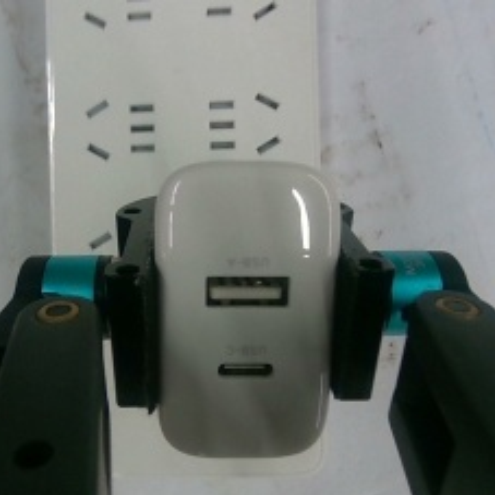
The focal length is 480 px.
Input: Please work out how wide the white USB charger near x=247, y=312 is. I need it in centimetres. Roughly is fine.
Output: 3 centimetres
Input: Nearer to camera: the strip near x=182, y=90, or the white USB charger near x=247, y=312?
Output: It looks like the white USB charger is nearer.
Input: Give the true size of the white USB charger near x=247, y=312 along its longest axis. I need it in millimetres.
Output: Probably 59 millimetres.
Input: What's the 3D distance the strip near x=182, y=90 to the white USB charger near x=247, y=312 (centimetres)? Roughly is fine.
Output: About 9 centimetres apart.
